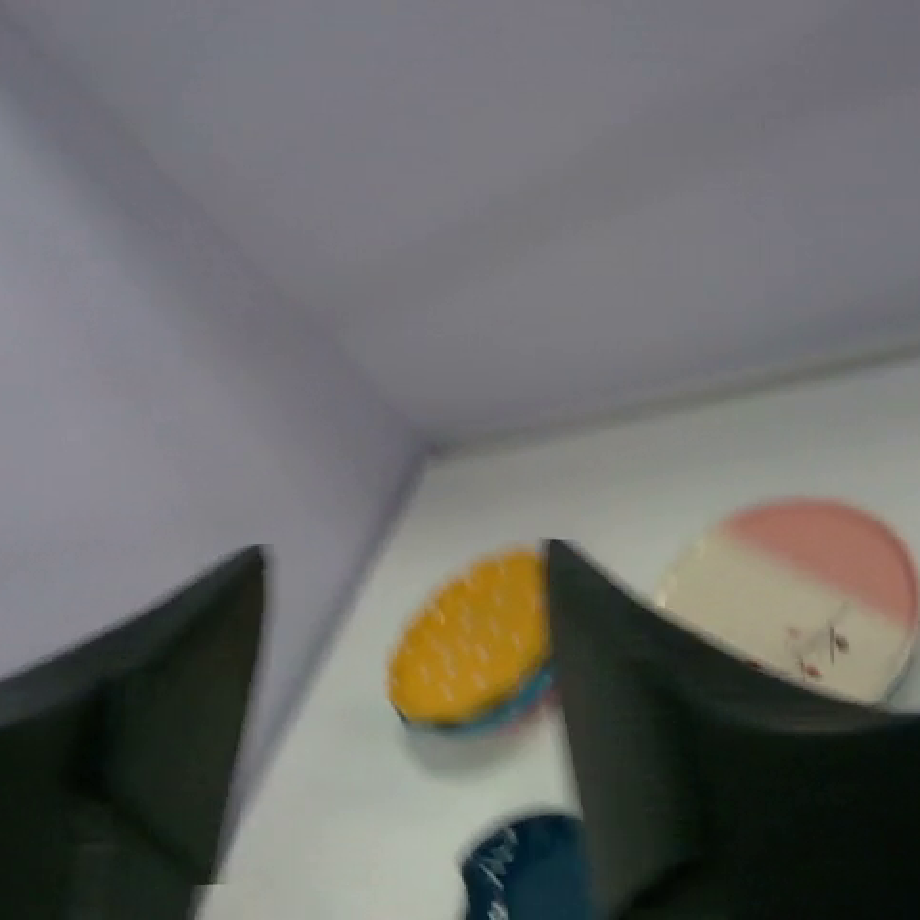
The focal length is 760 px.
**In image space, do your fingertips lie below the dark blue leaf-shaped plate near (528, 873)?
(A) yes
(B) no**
B

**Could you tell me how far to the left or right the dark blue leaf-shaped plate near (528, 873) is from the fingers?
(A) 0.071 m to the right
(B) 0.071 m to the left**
A

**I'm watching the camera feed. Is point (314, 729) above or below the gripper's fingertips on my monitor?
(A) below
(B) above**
A

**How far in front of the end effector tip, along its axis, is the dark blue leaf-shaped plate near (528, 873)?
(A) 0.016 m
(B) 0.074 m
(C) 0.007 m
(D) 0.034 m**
D

